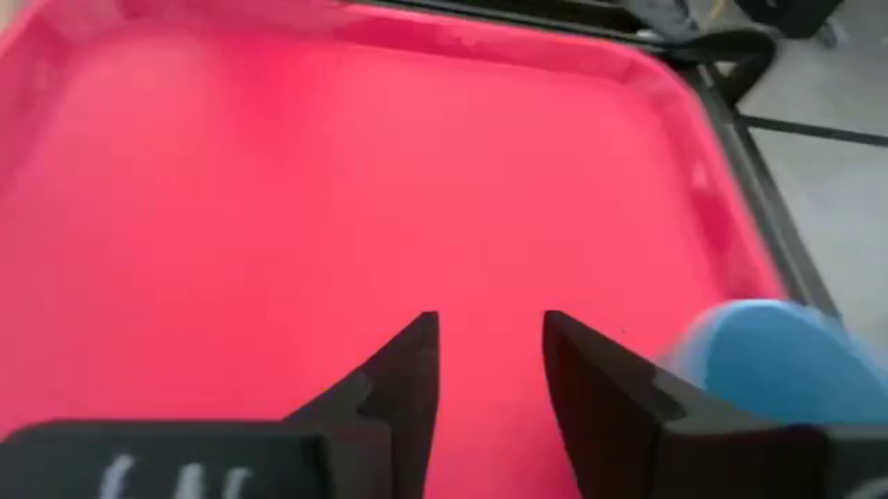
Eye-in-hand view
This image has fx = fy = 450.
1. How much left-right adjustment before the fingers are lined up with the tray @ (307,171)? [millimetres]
93 mm to the left, approximately.
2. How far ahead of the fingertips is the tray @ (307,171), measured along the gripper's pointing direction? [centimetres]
Roughly 17.2 cm.
